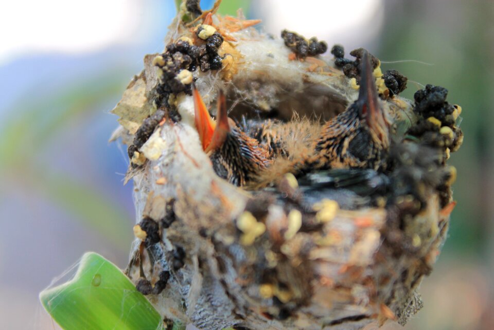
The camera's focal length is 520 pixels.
The camera is separated from the nestling with dark beak located at (356, 130) by 67 mm.
From the viewpoint of this photo, the surface at (282, 232) is 55 mm away.
From the nestling with dark beak located at (356, 130) to the surface at (282, 232) it is 19 mm.
The surface at (168, 95) is at a depth of 66 mm.
Comparing the surface at (417, 257) with the surface at (242, 48), the nearer to the camera is the surface at (417, 257).
In the real scene, the surface at (168, 95) and the surface at (242, 48) are separated by 17 mm, point to point.
